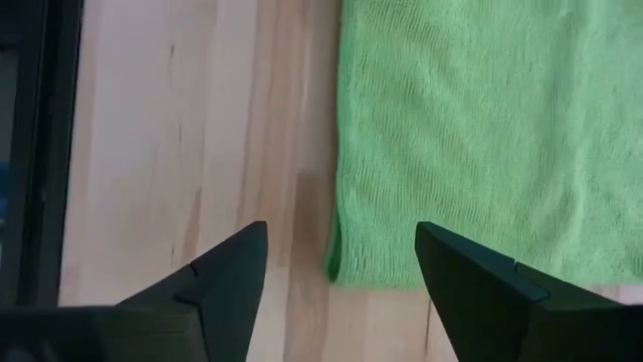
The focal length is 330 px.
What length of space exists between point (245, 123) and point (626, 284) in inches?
10.67

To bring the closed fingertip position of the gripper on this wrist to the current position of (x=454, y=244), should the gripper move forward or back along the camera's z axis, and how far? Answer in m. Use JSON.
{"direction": "back", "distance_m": 0.023}

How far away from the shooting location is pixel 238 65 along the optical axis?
0.15m

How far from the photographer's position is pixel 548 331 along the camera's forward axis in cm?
5.5

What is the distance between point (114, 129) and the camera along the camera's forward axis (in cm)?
13.7

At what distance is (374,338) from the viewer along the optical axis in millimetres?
171

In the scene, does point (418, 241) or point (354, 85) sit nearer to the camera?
point (418, 241)

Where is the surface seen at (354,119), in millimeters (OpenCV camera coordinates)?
(17, -32, 166)

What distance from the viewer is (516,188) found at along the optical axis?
195 mm

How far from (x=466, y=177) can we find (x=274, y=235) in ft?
0.37

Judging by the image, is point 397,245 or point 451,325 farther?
point 397,245

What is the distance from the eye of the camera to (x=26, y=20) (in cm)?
12.8

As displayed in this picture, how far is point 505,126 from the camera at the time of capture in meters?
0.19

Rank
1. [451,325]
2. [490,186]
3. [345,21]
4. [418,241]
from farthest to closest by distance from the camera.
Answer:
[490,186], [345,21], [418,241], [451,325]

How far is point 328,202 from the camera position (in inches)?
6.44

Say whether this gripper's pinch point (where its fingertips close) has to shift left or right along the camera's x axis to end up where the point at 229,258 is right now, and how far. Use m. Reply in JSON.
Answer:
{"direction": "left", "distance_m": 0.032}

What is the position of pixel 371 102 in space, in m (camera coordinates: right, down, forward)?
(0.026, -0.041, 0.169)

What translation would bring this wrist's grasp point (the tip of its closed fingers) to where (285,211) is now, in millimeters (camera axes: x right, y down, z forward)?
(-27, -4, 48)

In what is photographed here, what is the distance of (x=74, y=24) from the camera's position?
13.2 cm

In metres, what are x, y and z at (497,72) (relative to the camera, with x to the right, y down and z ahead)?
(0.104, -0.064, 0.190)

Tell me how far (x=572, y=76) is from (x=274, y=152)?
197mm

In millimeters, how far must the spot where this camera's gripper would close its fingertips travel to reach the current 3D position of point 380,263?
69

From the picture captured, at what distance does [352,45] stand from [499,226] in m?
0.13

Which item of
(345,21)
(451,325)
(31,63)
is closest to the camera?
(451,325)

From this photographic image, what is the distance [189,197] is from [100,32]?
0.08m

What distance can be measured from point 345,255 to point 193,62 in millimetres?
115

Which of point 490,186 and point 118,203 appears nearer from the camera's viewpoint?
point 118,203
